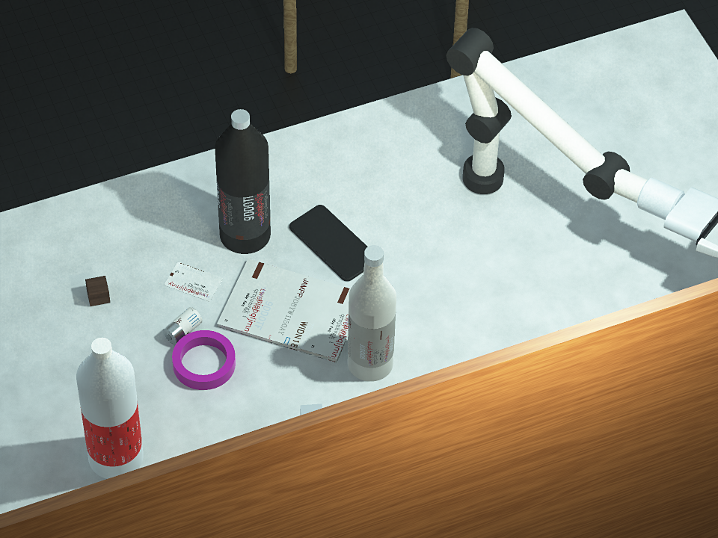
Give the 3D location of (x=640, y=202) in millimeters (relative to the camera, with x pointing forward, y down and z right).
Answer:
(3733, -109, 458)

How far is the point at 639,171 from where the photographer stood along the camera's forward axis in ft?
13.27

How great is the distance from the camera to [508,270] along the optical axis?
391.0 cm

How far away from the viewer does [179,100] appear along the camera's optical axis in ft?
16.96

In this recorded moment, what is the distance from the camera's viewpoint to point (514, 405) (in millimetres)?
3179

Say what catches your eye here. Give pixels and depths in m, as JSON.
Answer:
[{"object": "card", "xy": [193, 282], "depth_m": 3.885}, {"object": "phone", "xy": [330, 241], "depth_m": 3.932}]

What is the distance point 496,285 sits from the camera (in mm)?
3891

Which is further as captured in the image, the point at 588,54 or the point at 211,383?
the point at 588,54

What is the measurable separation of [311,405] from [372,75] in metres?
1.67

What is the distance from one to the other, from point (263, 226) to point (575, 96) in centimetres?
65.8

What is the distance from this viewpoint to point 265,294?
3.86m

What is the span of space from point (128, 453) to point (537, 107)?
2.875ft

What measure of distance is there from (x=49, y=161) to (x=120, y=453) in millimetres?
1587

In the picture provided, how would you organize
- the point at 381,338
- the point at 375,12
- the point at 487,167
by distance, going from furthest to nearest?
the point at 375,12 > the point at 487,167 > the point at 381,338

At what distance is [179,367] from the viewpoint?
12.312 feet

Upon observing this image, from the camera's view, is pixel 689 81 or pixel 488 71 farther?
pixel 689 81

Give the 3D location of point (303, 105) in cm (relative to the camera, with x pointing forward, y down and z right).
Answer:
(516.6, -36.8, -12.6)

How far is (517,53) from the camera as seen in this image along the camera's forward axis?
17.292 feet
